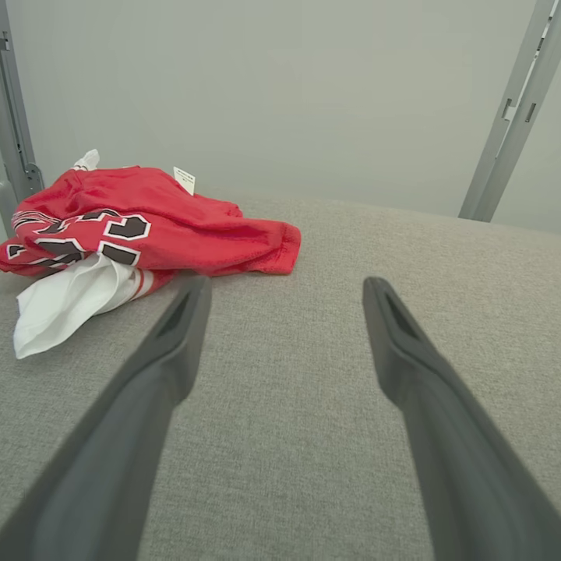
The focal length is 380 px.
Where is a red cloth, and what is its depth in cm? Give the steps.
Location: (123, 213)
Edge pixels: (16, 213), (299, 245)
Size in pixels = √((299 − 16)² + (245 − 213)²) = 285 px
True size ≈ 24.7 cm
Distance from the camera = focal length × true size / size in pixels = 380 × 24.7 / 285 = 32.9 cm
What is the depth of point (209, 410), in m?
0.23
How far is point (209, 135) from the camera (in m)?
0.80
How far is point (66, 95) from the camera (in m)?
0.78
